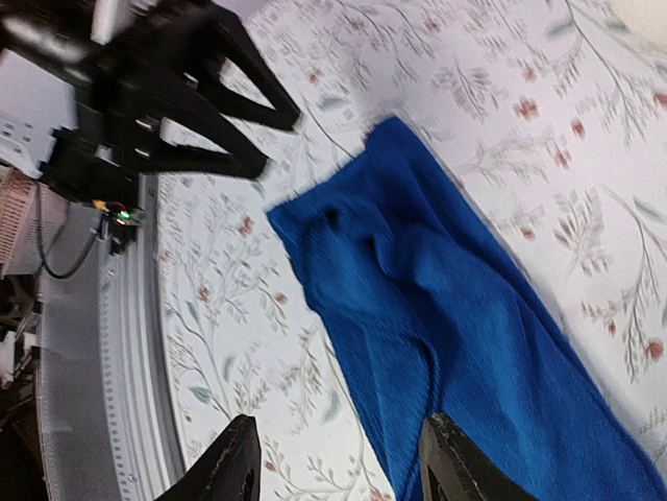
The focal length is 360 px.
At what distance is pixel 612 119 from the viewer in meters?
0.174

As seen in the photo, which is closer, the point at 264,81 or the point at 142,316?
the point at 264,81

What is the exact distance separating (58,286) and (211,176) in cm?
52.5

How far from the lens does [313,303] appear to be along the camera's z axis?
243mm

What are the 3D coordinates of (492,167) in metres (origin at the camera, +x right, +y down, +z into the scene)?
(0.102, -0.052, 0.212)

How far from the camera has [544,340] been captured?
158mm

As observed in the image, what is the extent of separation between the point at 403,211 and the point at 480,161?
0.206ft

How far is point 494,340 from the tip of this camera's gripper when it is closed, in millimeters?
112

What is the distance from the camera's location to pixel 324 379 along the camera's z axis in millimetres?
233

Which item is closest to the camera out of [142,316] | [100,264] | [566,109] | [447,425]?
[447,425]

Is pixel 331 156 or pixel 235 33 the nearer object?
pixel 235 33

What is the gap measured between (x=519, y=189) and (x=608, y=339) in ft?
0.345

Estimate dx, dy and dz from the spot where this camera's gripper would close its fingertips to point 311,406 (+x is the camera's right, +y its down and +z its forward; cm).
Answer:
(-1.8, 5.8, 13.8)

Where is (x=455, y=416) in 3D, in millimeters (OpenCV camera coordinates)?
(65, 91, 170)

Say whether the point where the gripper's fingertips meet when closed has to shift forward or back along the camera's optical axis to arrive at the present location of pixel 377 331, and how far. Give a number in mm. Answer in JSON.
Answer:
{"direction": "forward", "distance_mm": 105}

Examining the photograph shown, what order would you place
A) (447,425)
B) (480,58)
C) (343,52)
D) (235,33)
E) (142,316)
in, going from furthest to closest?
(142,316) > (343,52) > (480,58) > (235,33) > (447,425)

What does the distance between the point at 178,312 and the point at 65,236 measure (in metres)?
0.547

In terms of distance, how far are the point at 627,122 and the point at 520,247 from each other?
0.118 m

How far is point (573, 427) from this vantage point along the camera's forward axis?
138 millimetres

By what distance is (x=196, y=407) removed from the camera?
0.288 m

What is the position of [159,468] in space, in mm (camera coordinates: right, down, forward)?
(-185, 232, 294)

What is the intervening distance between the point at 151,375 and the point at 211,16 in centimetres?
34.7

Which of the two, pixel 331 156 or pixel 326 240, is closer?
pixel 326 240

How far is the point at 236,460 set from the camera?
75 mm

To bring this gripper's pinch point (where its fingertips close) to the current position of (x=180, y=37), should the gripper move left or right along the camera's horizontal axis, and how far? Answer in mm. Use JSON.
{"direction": "left", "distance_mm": 77}

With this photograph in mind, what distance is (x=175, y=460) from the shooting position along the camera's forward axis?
0.293 metres

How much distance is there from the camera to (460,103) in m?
0.237
